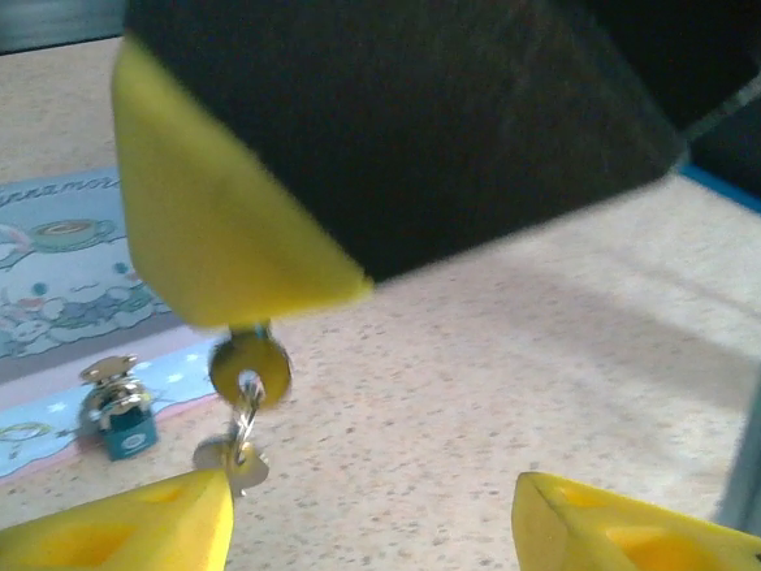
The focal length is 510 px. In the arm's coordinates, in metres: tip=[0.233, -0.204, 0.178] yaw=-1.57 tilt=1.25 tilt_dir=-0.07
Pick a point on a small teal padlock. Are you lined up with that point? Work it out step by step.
Small teal padlock: at (120, 399)
Spot straight below the gripper: (371, 497)
Gap right in the image: about -0.094 m
Gap up in the image: about 0.091 m
Image right, in the arm's axes = (cos(yaw), sin(yaw)) = (cos(-1.57), sin(-1.57)) = (0.001, -1.000)
Image up, in the arm's axes = (-sin(yaw), cos(yaw)) = (1.000, 0.001)
Move = gap right * image right + gap up * image up = -0.094 * (0.001, -1.000) + 0.091 * (1.000, 0.001) = (0.091, 0.094) m
Goal = tip + move = (0.233, -0.204) + (0.091, 0.094) = (0.324, -0.110) m
Length of the move = sqrt(0.091^2 + 0.094^2) = 0.131 m
Lined up (within 0.02 m)? 0.131 >= 0.02, so no
